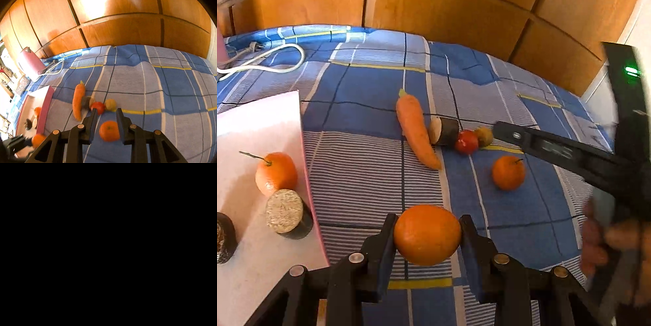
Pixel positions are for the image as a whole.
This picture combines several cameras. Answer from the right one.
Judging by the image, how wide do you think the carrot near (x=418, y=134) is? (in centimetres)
2.6 cm.
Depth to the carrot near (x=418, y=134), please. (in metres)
0.213 m.
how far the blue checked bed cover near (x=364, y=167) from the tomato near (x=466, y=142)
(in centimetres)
11.5 cm.
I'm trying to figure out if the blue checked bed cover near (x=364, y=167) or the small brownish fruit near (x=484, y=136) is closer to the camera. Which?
The blue checked bed cover.
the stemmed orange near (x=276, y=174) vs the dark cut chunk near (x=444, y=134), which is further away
The dark cut chunk.
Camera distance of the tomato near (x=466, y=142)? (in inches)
8.8 in.
